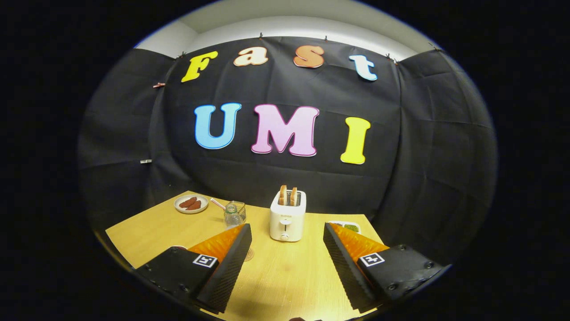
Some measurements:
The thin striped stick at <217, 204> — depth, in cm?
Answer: The thin striped stick at <217, 204> sits about 49.0 centimetres away.
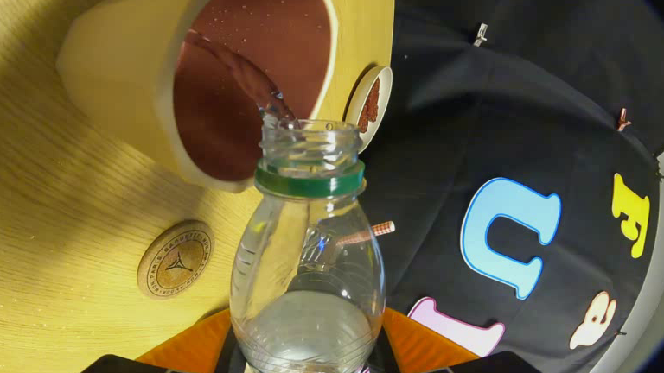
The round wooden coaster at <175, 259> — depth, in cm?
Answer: The round wooden coaster at <175, 259> sits about 23.2 centimetres away.
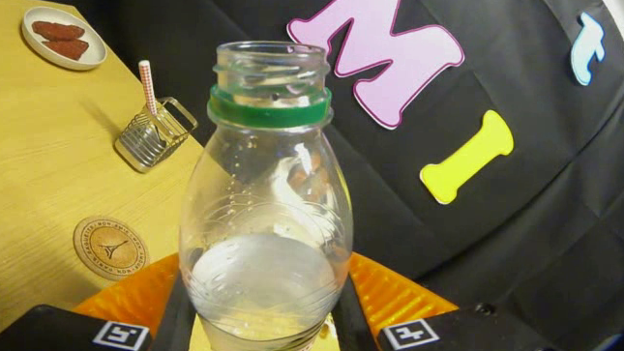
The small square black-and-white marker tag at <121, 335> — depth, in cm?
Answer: The small square black-and-white marker tag at <121, 335> sits about 6.9 centimetres away.
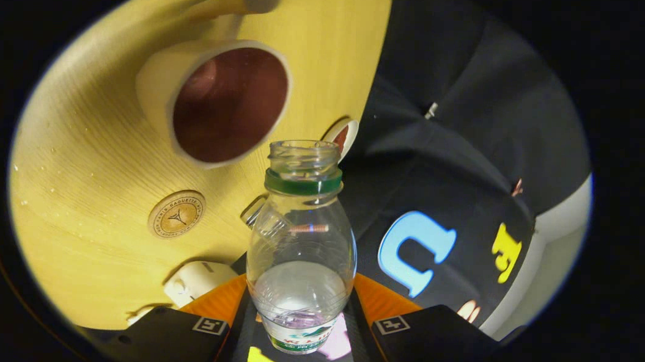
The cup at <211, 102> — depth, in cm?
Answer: The cup at <211, 102> sits about 14.1 centimetres away.
